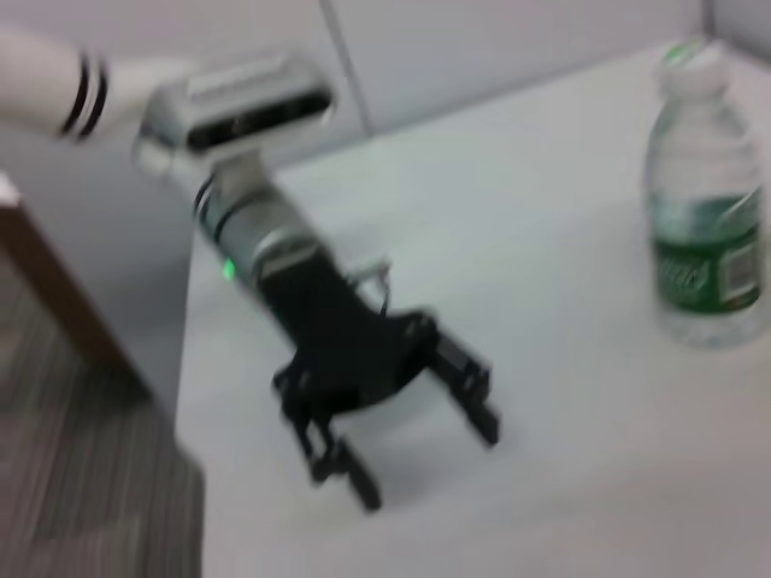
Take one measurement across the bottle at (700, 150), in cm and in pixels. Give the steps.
True span ~ 17.7 cm
Edges: (689, 42), (720, 347)
Span in the image = sqrt((720 - 689)**2 + (347 - 42)**2) = 307 px
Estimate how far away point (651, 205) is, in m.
0.406
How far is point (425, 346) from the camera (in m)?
0.360
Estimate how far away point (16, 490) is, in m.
1.612
